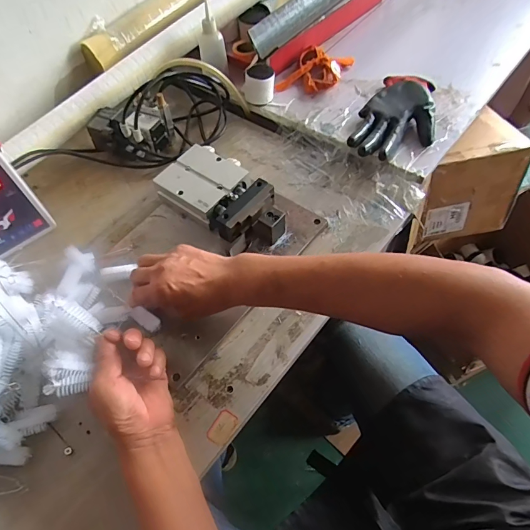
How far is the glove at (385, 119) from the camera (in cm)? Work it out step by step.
Endpoints: (347, 140), (434, 139)
Physical size ≈ 13.8 cm
Size in the image = √((434 - 347)² + (140 - 139)²) = 87 px
Focal length ≈ 380 px
Depth = focal length × physical size / size in the image = 380 × 13.8 / 87 = 60.3 cm
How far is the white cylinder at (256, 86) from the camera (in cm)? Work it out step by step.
Endpoints: (259, 62), (259, 106)
Physical size ≈ 7.6 cm
Size in the image = 106 - 62 = 44 px
Depth = focal length × physical size / size in the image = 380 × 7.6 / 44 = 65.6 cm
